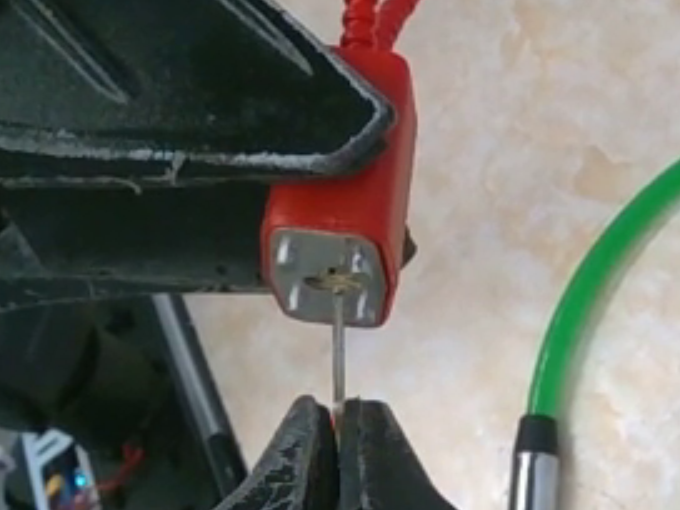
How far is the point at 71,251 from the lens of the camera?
187mm

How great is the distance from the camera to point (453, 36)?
656 millimetres

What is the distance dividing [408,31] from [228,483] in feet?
0.98

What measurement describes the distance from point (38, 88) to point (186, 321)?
0.52m

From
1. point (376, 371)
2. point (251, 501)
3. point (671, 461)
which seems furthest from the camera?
point (376, 371)

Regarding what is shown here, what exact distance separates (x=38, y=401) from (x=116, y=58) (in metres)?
0.43

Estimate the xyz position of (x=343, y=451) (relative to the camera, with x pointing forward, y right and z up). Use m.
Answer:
(0.122, 0.001, -0.022)

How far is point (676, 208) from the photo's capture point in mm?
523

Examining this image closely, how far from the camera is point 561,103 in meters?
0.59

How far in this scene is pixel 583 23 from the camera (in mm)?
607

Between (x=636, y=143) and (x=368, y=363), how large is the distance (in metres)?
0.18

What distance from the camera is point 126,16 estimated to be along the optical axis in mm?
157

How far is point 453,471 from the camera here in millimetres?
522

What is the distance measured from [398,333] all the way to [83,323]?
171 mm

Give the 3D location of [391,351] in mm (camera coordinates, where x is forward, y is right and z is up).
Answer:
(574, 28, -51)

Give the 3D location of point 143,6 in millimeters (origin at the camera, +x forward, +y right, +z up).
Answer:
(158, -28, 36)

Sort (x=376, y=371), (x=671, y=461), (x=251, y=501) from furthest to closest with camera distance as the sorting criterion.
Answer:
1. (x=376, y=371)
2. (x=671, y=461)
3. (x=251, y=501)

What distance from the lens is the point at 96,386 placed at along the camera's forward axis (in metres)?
0.59

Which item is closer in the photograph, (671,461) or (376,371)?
(671,461)

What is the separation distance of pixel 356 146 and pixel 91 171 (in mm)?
37

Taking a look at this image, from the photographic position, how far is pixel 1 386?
530 millimetres
